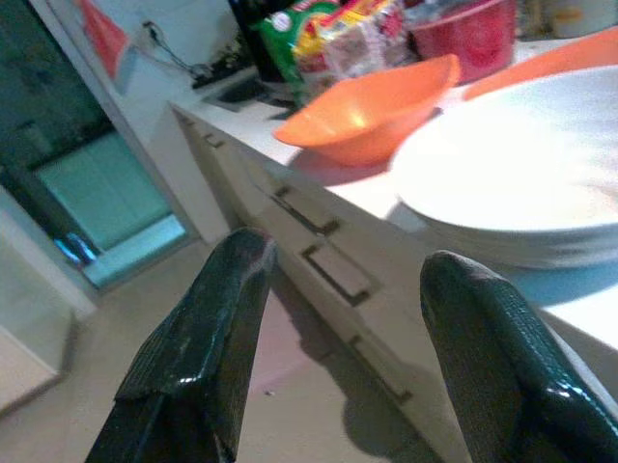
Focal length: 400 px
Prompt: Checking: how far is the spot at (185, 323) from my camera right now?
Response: The depth of the spot at (185, 323) is 6.4 cm.

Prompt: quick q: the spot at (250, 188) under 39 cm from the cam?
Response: No.

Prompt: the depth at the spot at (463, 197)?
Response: Seen from the camera, the spot at (463, 197) lies at a depth of 27.4 cm.

